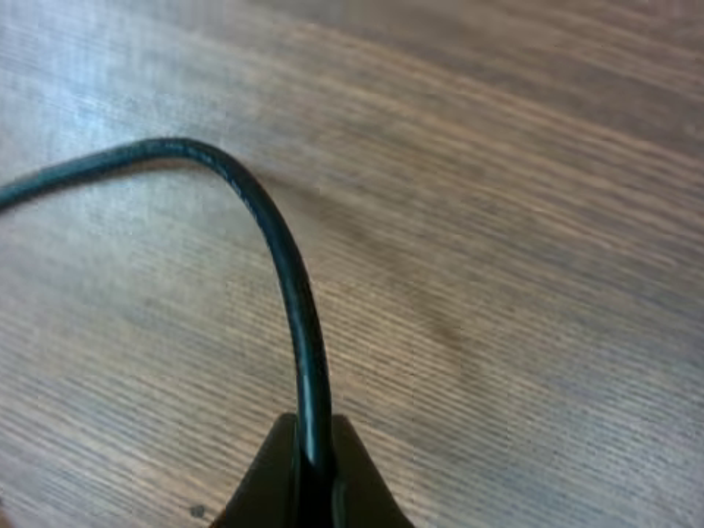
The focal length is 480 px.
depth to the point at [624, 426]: 0.13 m
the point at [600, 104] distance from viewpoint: 0.13 m
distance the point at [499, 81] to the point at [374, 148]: 0.04 m
